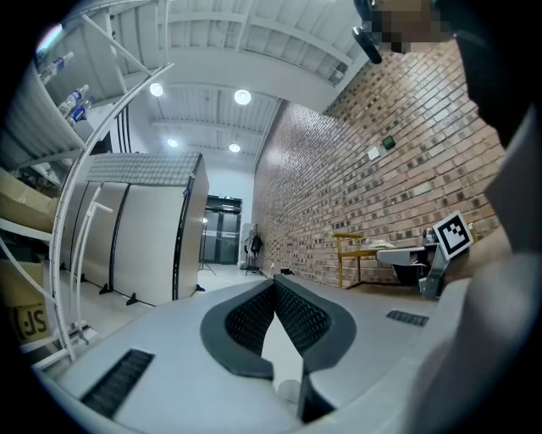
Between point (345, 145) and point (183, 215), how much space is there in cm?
180.5

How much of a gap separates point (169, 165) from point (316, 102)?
1.99 meters

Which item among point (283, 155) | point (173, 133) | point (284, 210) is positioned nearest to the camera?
point (284, 210)

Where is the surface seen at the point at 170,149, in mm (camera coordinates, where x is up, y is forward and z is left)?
(3229, 4916, 5049)

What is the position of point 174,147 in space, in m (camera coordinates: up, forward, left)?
(3.326, 4.980, 4.899)

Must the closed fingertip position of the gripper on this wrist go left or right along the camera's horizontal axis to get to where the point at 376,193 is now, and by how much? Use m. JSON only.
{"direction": "right", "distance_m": 0.778}

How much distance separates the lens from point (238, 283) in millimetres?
2323

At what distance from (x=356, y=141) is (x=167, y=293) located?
2.29m

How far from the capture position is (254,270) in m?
3.53

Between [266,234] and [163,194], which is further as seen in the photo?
[266,234]

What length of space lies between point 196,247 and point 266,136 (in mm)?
4985

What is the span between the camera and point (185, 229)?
3.909ft

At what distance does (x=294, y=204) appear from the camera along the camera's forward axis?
6.805 feet

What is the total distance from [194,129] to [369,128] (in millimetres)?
6396

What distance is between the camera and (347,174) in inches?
42.83

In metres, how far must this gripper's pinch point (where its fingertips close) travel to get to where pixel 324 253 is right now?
1.34

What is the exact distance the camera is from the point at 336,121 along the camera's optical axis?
1209 mm

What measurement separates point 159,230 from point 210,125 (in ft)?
17.56

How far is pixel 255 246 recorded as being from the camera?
10.864 feet

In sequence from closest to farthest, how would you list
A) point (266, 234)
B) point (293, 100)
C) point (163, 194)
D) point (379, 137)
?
1. point (379, 137)
2. point (163, 194)
3. point (293, 100)
4. point (266, 234)

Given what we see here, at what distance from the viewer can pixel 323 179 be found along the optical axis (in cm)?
143.7

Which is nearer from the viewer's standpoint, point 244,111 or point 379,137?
point 379,137

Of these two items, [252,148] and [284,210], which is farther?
[252,148]

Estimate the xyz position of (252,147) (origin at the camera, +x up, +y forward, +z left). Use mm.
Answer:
(3422, 5965, 1000)

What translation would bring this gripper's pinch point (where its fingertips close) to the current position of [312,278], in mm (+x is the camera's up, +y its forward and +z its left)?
(-702, 1270, -468)

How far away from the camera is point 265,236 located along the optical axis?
3423 millimetres

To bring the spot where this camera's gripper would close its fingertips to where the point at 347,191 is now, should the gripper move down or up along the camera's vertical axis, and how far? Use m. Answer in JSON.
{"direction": "up", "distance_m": 0.273}
